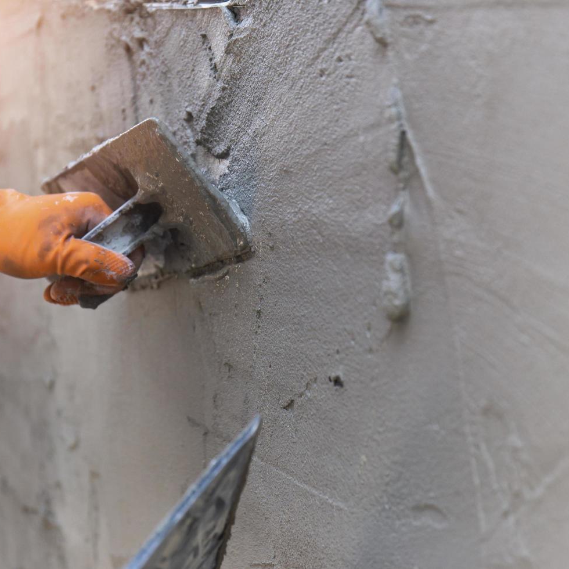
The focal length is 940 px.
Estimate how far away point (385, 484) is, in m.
0.774
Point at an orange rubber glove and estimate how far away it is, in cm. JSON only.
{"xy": [47, 242], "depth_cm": 90.2}
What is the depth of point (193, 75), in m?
0.970
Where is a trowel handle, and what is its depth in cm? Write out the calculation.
Location: (122, 236)
Endpoints: (80, 305), (144, 203)
Size in pixels = √((144 - 80)² + (305 - 203)²) = 120 px
Actual size ≈ 12.1 cm
Distance from the camera = focal length · actual size / size in pixels = 940 · 12.1 / 120 = 94.8 cm
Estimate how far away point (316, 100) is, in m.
0.811
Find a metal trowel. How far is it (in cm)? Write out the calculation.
Location: (155, 207)
Endpoints: (84, 154), (236, 262)
Size in pixels = √((236 - 84)² + (262 - 154)²) = 186 px
Actual size ≈ 18.5 cm
Distance from the camera = focal length · actual size / size in pixels = 940 · 18.5 / 186 = 93.5 cm
